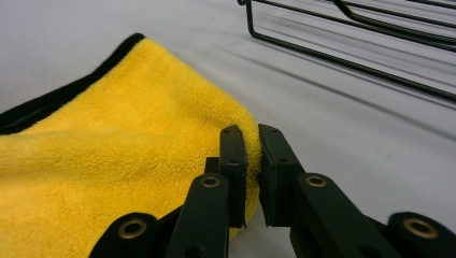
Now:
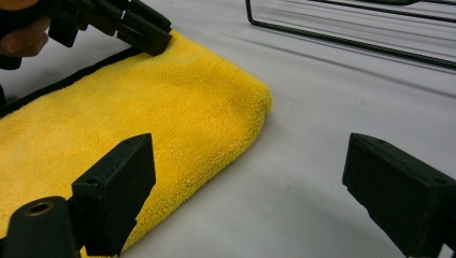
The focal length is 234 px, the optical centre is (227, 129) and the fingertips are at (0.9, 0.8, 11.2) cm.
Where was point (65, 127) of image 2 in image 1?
[22, 180]
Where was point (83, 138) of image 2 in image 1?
[44, 199]
